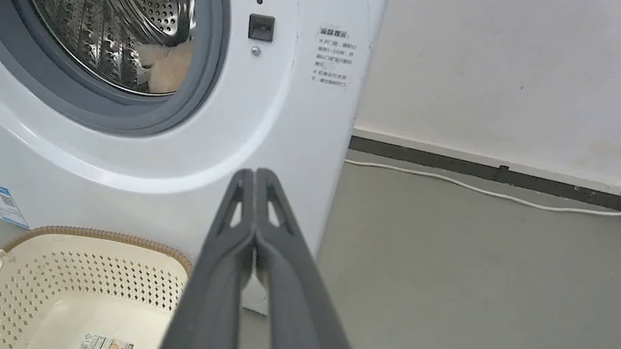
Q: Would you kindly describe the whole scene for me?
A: A front-loading washing machine stands with its drum open to view and something pale and fluffy-looking inside. A laundry basket sits on the grey floor in front of it, and a cable runs along the base of a wall. The gripper's dark jaws reach in from the bottom of the view.
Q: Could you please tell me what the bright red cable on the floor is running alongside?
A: The cable is white, not red; it runs near the wall.
Q: What's the extra depth of point (x=573, y=130) beyond point (x=118, y=138)? No need to be exact.
A: ~43 cm.
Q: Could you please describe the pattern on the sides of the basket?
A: The basket's sides have rows of small holes.
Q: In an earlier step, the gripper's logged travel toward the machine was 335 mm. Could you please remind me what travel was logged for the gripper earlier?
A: The logged travel was 335 mm.
